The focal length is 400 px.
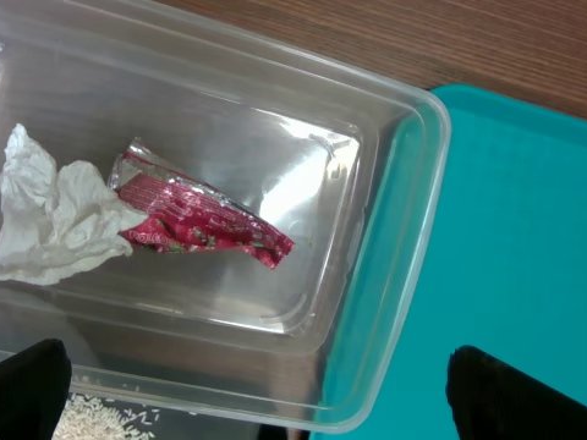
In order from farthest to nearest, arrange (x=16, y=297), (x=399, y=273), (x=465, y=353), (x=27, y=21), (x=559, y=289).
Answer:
1. (x=559, y=289)
2. (x=16, y=297)
3. (x=27, y=21)
4. (x=399, y=273)
5. (x=465, y=353)

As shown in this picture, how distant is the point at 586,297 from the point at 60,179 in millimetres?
422

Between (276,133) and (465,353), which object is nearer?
(465,353)

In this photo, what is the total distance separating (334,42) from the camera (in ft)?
0.97

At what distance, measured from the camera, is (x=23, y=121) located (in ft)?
0.84

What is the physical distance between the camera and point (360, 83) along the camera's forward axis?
20.0 centimetres

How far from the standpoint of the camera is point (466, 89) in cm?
30.0

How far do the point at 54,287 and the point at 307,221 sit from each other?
19.2cm

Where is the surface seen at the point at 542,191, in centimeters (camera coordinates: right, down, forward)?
(20.2, -2.3, 33.9)

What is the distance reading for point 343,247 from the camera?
31.1 centimetres

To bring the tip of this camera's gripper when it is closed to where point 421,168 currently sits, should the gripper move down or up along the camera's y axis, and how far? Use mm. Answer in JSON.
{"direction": "up", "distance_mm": 61}

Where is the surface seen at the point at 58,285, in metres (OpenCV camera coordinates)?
(-0.170, 0.047, 0.273)

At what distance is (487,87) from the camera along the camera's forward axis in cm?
32.2

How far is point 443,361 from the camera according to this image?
0.34m

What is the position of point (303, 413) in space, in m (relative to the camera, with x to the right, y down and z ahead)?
(0.005, 0.104, 0.213)

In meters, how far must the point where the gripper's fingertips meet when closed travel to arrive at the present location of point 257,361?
0.23

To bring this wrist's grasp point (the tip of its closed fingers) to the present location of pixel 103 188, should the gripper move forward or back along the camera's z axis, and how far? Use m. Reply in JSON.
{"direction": "forward", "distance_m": 0.130}

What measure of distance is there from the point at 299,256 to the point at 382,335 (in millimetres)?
106

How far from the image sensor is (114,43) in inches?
10.15

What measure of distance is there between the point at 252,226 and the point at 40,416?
0.19m

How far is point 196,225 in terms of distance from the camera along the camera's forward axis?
0.26 m

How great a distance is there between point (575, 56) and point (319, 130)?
218 mm

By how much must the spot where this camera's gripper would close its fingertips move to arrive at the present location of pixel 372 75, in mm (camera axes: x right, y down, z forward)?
(47, -105, 103)

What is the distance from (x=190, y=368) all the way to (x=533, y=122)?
32.8 centimetres

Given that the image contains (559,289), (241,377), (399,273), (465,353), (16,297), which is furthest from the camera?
(559,289)

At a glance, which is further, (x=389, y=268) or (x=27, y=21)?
(x=27, y=21)
